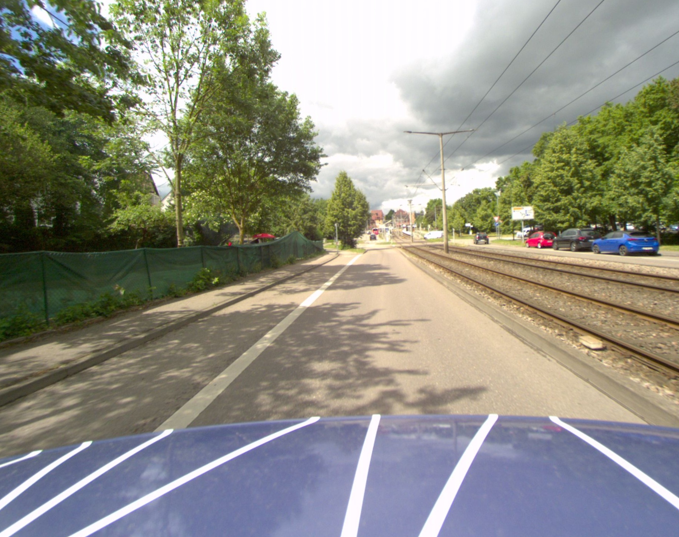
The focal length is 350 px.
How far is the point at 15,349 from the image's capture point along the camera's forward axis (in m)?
5.99

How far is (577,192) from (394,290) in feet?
84.8

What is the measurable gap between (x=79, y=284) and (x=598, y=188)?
138 feet

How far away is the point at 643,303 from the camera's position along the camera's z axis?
7.20 m

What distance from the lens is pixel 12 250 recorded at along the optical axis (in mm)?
24911

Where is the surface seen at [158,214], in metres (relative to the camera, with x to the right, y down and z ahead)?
(-9.69, -3.01, 20.00)

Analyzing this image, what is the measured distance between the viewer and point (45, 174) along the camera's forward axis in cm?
1777

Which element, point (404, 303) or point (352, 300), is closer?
point (404, 303)

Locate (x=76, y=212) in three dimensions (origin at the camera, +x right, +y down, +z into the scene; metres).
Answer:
(-17.31, -3.89, 25.11)

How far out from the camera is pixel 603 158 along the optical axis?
33605mm

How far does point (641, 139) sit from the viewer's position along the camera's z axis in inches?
946

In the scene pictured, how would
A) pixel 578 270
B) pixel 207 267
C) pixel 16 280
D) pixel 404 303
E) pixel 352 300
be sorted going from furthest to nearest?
pixel 578 270 > pixel 207 267 > pixel 352 300 > pixel 404 303 > pixel 16 280

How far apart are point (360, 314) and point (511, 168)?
61.2 m

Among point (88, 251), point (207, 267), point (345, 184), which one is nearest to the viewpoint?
point (207, 267)

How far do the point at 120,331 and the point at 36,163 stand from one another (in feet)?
50.9

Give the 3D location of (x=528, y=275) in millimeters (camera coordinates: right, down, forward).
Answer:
(7411, 279, 12721)

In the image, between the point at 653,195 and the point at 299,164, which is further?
the point at 653,195

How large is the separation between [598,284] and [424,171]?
20.4 metres

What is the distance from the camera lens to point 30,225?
2756cm

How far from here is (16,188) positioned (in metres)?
18.0

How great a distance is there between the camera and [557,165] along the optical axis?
2821cm

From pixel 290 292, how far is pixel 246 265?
444 cm

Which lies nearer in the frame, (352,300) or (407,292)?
(352,300)
